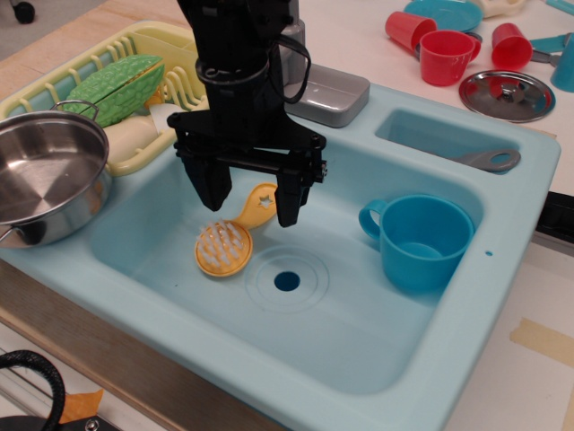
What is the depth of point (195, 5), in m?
0.266
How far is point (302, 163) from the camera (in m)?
0.320
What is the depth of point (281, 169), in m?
0.325
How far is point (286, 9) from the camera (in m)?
0.286
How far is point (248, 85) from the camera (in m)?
0.283
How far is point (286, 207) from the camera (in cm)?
34.1
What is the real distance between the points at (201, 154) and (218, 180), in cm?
3.3
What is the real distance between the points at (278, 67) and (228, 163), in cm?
6.7
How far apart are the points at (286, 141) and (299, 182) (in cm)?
2.6
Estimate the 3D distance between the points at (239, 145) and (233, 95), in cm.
3.3
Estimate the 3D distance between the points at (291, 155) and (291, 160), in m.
0.003
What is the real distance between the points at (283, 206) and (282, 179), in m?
0.025
